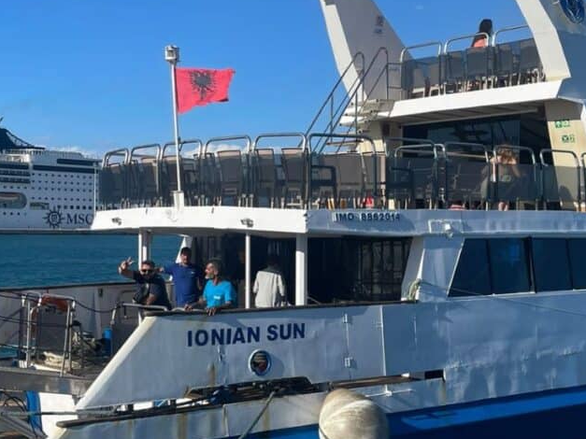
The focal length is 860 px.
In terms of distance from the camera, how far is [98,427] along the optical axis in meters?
7.36

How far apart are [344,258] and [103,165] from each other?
3464 mm

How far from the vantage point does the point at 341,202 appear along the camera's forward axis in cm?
885

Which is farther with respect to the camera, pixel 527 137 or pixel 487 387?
pixel 527 137

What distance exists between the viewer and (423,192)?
9.40m

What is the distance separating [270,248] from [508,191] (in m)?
2.89

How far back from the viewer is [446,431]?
30.1ft

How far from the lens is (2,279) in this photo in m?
39.1

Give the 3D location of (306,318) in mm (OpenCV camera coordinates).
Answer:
(130, 977, 8496)

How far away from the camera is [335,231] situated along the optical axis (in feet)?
28.3

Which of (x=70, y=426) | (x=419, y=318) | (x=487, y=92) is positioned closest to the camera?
(x=70, y=426)

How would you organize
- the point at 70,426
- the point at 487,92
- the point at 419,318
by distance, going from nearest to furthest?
the point at 70,426 < the point at 419,318 < the point at 487,92

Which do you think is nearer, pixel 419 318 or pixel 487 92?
pixel 419 318

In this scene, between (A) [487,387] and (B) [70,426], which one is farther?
(A) [487,387]

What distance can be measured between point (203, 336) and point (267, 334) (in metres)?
0.67

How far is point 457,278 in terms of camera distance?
9.47m

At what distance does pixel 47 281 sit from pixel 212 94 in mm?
31257

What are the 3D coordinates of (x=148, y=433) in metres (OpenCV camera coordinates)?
(-1.28, 1.90, 7.59)

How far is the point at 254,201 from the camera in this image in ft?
29.2

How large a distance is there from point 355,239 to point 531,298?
215 cm

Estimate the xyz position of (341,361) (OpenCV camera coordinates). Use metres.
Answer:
(0.49, 1.44, 8.66)

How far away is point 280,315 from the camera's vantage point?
8.37m

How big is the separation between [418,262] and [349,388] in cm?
154
